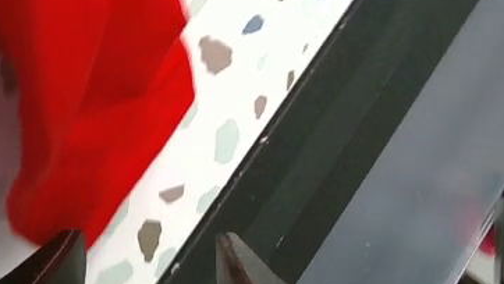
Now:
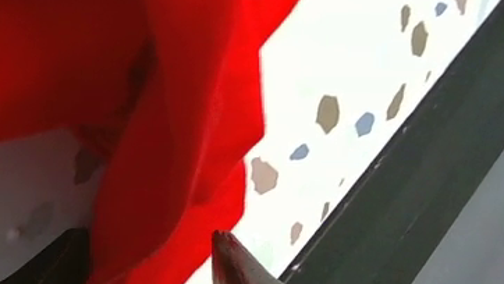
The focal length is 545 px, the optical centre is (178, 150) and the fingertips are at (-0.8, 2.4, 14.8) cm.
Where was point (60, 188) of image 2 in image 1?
out of view
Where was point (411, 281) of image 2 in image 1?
[390, 136]
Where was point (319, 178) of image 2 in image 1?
[279, 48]
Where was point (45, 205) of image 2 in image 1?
out of view
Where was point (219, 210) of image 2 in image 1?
[166, 98]
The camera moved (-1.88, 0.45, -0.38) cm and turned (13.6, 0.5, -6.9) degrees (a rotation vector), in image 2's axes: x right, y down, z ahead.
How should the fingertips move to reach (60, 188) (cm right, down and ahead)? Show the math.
Same point in image 1: out of view, so can't triangulate
Depth by eye ≈ 14.3 cm
Right of the camera = (x - centre x) * depth / focal length = (60 - 178) * 14.3 / 545 = -3.1 cm
Down from the camera = (y - centre y) * depth / focal length = (188 - 150) * 14.3 / 545 = 1.0 cm
From the fingertips = (right, down, depth) - fingertips = (-3.1, 1.0, 14.3) - (-0.8, 2.4, 14.8) = (-2.3, -1.4, -0.5) cm
Would the fingertips close on that exact spot? maybe
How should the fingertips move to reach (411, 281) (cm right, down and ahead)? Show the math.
Same point in image 1: (390, 136)
Lens distortion: small
With the camera's turn undone = (390, 136) rotated by (-13.6, -0.5, 6.9) degrees = (383, 293)
Shift in x = 383 - 411 = -28 px
Pixels from centre = 383 - 178 = 205 px
Depth = (focal length * move right - pixels from centre * move ahead) / shift = (545 * (-1.88) - 205 * (-0.38)) / (-28) = (-1024.6 - (-77.9)) / (-28) = -946.7 / (-28) = 33.8 cm
Right of the camera ≈ 14.6 cm
Down from the camera ≈ 8.2 cm
From the fingertips = (right, down, depth) - fingertips = (14.6, 8.2, 33.8) - (-0.8, 2.4, 14.8) = (15.4, 5.8, 19.0) cm
Would the fingertips close on that exact spot? no
